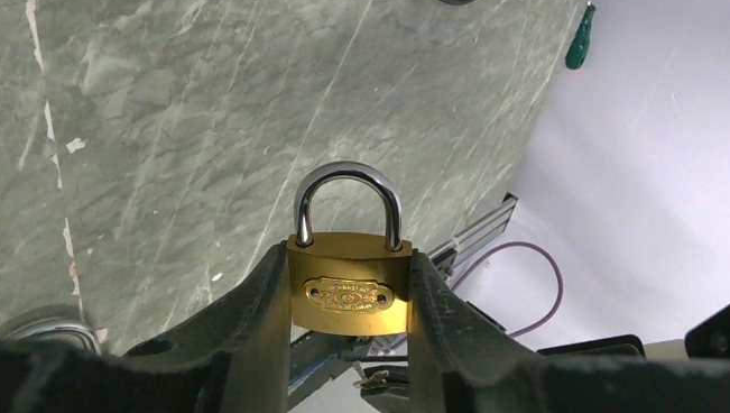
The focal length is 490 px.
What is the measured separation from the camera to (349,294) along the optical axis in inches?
5.63

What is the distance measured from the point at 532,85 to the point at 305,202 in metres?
0.52

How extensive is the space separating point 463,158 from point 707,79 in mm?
325

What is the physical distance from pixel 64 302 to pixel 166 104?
11.5 cm

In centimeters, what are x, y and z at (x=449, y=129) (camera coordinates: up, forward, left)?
(7.6, 47.8, -8.3)

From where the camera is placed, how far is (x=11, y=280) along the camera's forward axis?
222mm

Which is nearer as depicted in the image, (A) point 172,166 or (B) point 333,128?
(A) point 172,166

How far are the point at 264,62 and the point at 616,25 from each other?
1.805 feet

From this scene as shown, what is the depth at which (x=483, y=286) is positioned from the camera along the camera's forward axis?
2.949 ft

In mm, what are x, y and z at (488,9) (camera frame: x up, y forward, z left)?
(170, 412, -106)

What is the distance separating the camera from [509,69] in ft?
1.67

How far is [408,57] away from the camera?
0.36 meters

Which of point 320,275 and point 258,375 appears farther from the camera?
point 320,275

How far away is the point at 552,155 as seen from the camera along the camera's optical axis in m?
0.73

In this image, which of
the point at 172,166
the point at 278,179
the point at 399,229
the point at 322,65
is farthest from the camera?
the point at 278,179

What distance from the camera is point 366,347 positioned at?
58.1 cm

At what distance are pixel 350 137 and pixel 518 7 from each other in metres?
0.23

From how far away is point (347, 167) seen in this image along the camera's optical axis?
0.417 feet

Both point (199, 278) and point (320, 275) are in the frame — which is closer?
point (320, 275)

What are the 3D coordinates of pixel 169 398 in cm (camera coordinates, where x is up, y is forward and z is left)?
(-2.0, 5.1, 2.1)

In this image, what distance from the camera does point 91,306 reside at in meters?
0.26

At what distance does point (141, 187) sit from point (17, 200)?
0.05 meters

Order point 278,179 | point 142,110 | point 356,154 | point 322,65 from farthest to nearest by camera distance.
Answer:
point 356,154, point 278,179, point 322,65, point 142,110
